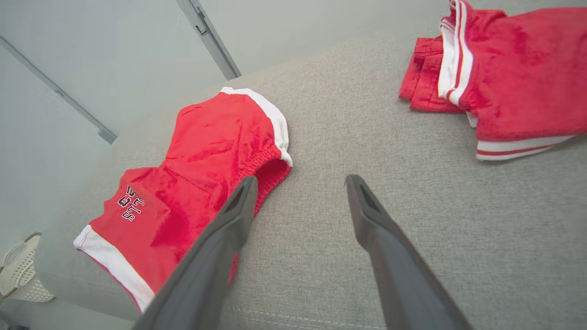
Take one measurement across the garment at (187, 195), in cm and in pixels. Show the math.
Real size ≈ 29.3 cm
Opposite edges: (114, 277), (271, 103)
Apparent size = √((271 − 114)² + (277 − 103)²) = 234 px
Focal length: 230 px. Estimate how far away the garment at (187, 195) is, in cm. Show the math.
Distance = focal length × real size ÷ apparent size = 230 × 29.3 ÷ 234 = 28.8 cm
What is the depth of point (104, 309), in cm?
30.0
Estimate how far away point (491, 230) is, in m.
0.153
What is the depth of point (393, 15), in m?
0.601
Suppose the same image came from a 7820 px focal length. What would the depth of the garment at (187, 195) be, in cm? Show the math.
Distance = focal length × real size ÷ apparent size = 7820 × 29.3 ÷ 234 = 979.2 cm
